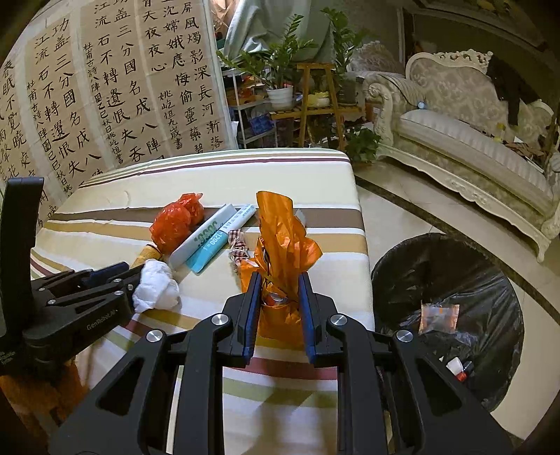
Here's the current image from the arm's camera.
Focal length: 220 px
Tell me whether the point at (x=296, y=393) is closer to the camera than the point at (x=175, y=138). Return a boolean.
True
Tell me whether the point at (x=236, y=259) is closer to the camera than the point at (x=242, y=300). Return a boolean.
False
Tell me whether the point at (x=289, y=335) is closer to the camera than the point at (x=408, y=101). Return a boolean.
True
